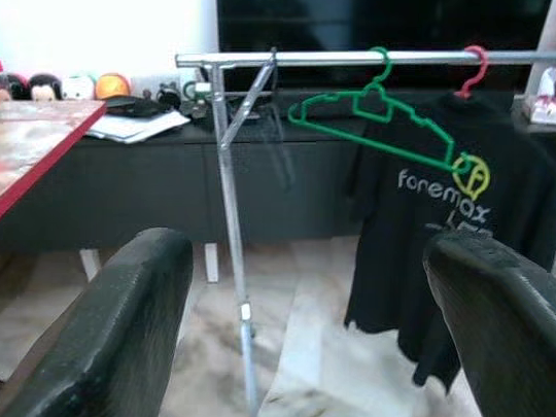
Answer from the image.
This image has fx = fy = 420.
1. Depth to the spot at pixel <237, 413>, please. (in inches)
I'd say 38.3 inches.
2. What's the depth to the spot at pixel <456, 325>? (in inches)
About 3.5 inches.
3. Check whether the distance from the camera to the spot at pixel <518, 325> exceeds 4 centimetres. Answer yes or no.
yes
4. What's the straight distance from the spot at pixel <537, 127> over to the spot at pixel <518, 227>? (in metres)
Just about 0.684 metres.
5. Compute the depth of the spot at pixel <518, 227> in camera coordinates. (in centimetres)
Looks like 66.4 centimetres.
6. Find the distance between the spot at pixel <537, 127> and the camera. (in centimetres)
Somewhere near 118.4 centimetres.
